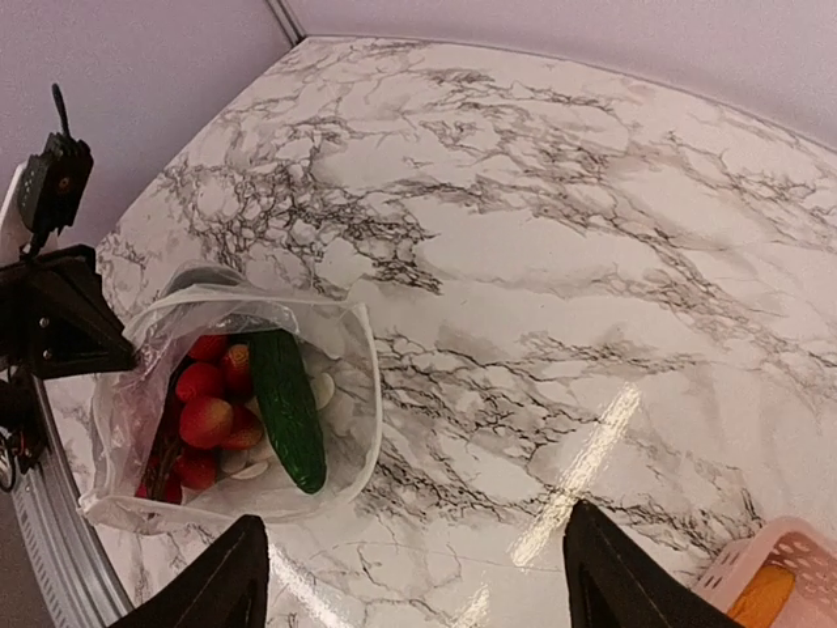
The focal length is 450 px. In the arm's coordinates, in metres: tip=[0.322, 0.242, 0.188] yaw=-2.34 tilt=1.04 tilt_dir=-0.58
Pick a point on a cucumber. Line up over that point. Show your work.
Cucumber: pixel (280, 380)
Spot straight below the gripper: (503, 548)
Offset right in the picture ≈ -0.135 m
Offset up in the picture ≈ 0.114 m
Picture right, in the arm's axes = (cos(yaw), sin(yaw)) = (cos(-2.34), sin(-2.34)) = (-0.696, -0.718)
Picture up, in the arm's axes = (-sin(yaw), cos(yaw)) = (0.718, -0.696)
Move = offset right * picture right + offset up * picture up = -0.135 * (-0.696, -0.718) + 0.114 * (0.718, -0.696) = (0.176, 0.018) m
Target = tip + move = (0.322, 0.242) + (0.176, 0.018) = (0.498, 0.260) m
Distance to move = sqrt(0.176^2 + 0.018^2) = 0.177 m
Lined up before the move (within 0.02 m)? 0.177 >= 0.02, so no
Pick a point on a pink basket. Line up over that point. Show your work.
Pink basket: pixel (768, 546)
Spot straight below the gripper: (503, 548)
Offset right in the picture ≈ 0.124 m
Offset up in the picture ≈ -0.023 m
Picture right, in the arm's axes = (cos(yaw), sin(yaw)) = (cos(-2.34), sin(-2.34)) = (-0.696, -0.718)
Picture up, in the arm's axes = (-sin(yaw), cos(yaw)) = (0.718, -0.696)
Move = offset right * picture right + offset up * picture up = 0.124 * (-0.696, -0.718) + (-0.023) * (0.718, -0.696) = (-0.103, -0.073) m
Target = tip + move = (0.322, 0.242) + (-0.103, -0.073) = (0.219, 0.169) m
Distance to move = sqrt((-0.103)^2 + (-0.073)^2) = 0.126 m
Lined up before the move (within 0.02 m)? 0.126 >= 0.02, so no
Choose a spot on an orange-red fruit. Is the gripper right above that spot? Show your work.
Orange-red fruit: pixel (207, 415)
Spot straight below the gripper: (503, 548)
Offset right in the picture ≈ -0.178 m
Offset up in the picture ≈ 0.084 m
Picture right, in the arm's axes = (cos(yaw), sin(yaw)) = (cos(-2.34), sin(-2.34)) = (-0.696, -0.718)
Picture up, in the arm's axes = (-sin(yaw), cos(yaw)) = (0.718, -0.696)
Move = offset right * picture right + offset up * picture up = -0.178 * (-0.696, -0.718) + 0.084 * (0.718, -0.696) = (0.184, 0.069) m
Target = tip + move = (0.322, 0.242) + (0.184, 0.069) = (0.506, 0.311) m
Distance to move = sqrt(0.184^2 + 0.069^2) = 0.197 m
Lined up (within 0.02 m)? 0.197 >= 0.02, so no
